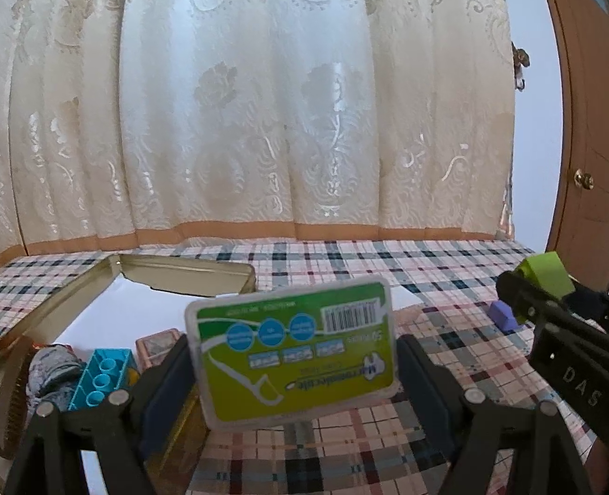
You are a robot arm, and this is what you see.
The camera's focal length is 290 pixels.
**Question:** How far off is the spot at pixel (177, 371) from whoever took this picture?
**Answer:** 82 mm.

**Question:** Estimate the real-world distance between the spot at pixel (368, 436) and the spot at pixel (490, 167).
**Answer:** 534 mm.

**Question:** What is the direct line distance between the spot at pixel (419, 147) and the spot at pixel (270, 299)?
**Answer:** 454 mm.

**Question:** What's the straight distance from the spot at pixel (387, 369) over to the spot at pixel (177, 371)?
**Answer:** 77 mm.

**Question:** how much further is the spot at pixel (419, 147) than the spot at pixel (224, 56) from the cam
**Answer:** 90 mm.

**Question:** The spot at pixel (270, 299) or the spot at pixel (368, 436), farther from camera?
**Answer:** The spot at pixel (368, 436).

